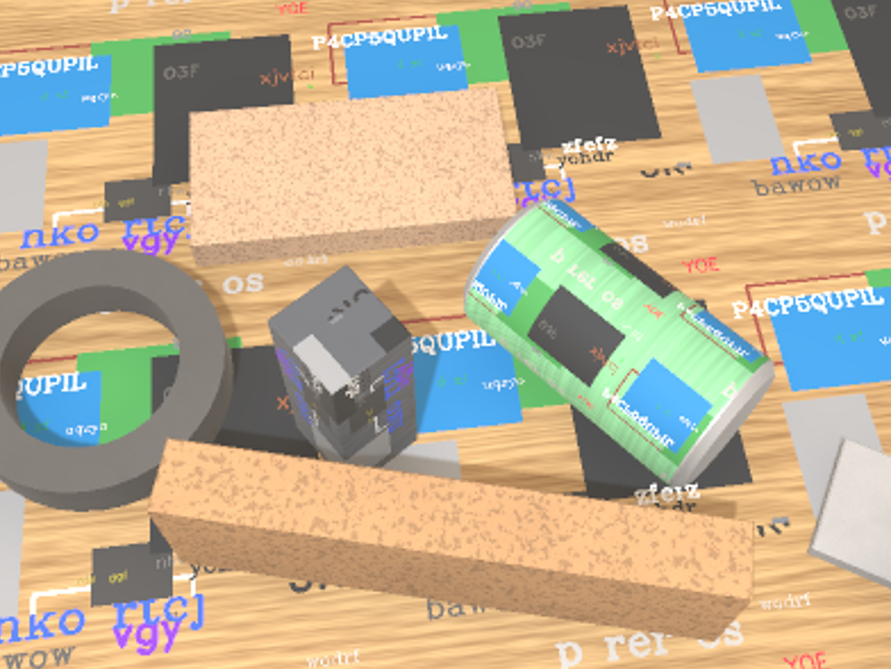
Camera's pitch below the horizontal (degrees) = 63
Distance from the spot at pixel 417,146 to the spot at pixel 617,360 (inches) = 6
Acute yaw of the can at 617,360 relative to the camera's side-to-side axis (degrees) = 43
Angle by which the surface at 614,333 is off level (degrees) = 22
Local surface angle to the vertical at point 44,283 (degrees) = 90
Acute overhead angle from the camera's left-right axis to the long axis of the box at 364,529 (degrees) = 9
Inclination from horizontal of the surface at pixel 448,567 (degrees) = 90
